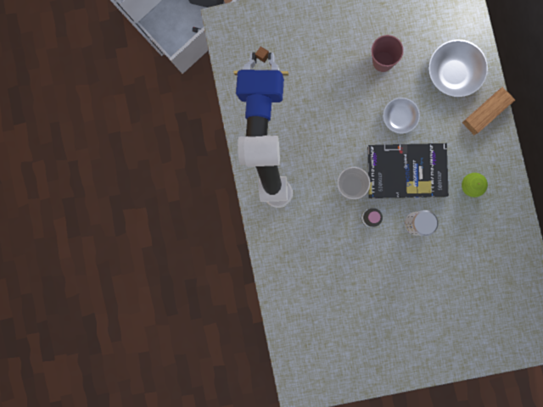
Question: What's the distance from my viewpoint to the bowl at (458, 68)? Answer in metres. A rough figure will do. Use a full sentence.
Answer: Judging by eye, the bowl at (458, 68) is 1.3 m from the camera.

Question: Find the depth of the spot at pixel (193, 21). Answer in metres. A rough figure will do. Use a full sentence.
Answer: In this image, the depth of the spot at pixel (193, 21) is roughly 2.0 m.

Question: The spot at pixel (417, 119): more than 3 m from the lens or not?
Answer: no

